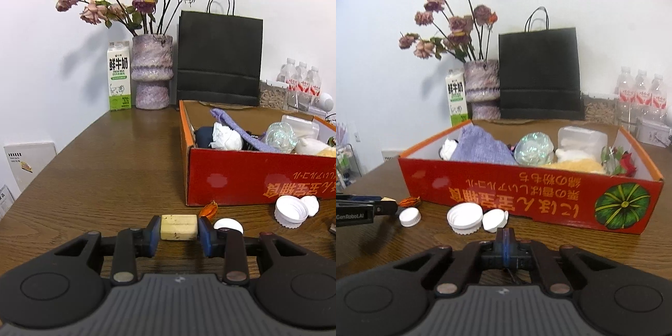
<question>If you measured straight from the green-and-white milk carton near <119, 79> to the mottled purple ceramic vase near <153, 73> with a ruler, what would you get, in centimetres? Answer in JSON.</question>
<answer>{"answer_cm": 11.9}</answer>
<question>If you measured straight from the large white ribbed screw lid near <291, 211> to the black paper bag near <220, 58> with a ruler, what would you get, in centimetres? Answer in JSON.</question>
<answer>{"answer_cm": 49.6}</answer>
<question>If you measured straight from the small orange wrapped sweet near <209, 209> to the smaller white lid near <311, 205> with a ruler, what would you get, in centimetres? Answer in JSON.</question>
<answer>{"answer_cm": 13.1}</answer>
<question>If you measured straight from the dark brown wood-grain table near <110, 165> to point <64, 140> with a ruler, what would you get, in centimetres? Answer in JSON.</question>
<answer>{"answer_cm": 64.9}</answer>
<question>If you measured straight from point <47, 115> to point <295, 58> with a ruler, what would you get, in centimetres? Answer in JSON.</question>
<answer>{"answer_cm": 107.6}</answer>
